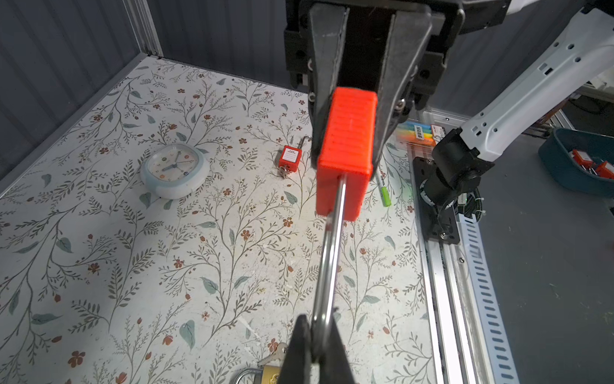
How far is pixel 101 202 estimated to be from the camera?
1.412 ft

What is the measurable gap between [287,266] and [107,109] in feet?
1.64

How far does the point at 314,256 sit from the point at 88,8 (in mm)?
669

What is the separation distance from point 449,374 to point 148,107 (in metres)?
0.73

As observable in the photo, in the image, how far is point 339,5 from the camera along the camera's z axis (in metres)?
0.13

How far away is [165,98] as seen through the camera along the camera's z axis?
58.7cm

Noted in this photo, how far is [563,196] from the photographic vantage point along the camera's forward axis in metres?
0.59

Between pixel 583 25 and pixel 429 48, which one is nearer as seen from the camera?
pixel 429 48

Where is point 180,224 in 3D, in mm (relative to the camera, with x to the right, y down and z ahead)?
(-211, 51, 429)

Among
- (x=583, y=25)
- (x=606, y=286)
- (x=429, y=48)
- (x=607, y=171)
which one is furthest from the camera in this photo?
(x=607, y=171)

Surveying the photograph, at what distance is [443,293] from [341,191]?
1.407ft

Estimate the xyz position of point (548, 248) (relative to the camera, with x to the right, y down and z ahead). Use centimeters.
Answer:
(49.2, 10.6, 50.2)

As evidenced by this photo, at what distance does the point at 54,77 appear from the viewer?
49.6 cm

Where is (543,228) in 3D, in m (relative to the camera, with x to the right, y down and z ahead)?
(0.508, 0.073, 0.528)

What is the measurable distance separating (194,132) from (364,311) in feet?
1.54

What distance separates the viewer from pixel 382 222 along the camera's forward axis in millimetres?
485

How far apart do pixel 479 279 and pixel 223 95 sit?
65.9 centimetres

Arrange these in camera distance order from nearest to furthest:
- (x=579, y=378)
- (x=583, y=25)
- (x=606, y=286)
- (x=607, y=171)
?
(x=583, y=25) → (x=579, y=378) → (x=606, y=286) → (x=607, y=171)

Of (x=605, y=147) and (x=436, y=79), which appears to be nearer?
(x=436, y=79)

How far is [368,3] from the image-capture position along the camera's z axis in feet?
0.42

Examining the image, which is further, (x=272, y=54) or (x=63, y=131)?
(x=272, y=54)

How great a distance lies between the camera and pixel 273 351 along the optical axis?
0.35m

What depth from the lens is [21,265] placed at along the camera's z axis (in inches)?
14.37
